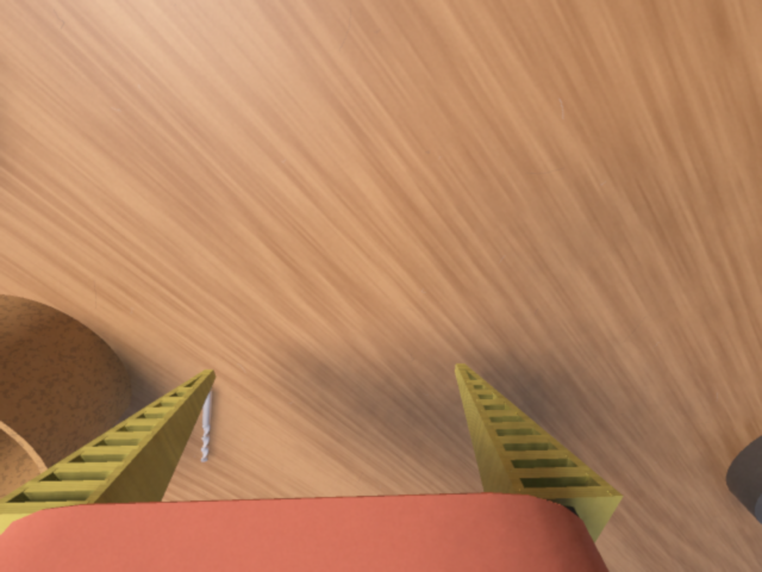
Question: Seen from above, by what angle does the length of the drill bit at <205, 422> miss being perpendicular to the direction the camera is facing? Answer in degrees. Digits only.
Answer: 74

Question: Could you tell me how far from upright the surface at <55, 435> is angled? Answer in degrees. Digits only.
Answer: 1

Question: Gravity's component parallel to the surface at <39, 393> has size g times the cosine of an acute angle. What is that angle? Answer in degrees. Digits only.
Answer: 2

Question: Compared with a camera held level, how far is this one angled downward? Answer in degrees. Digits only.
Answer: 63

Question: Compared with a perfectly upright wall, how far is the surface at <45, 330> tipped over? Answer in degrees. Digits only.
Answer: 2

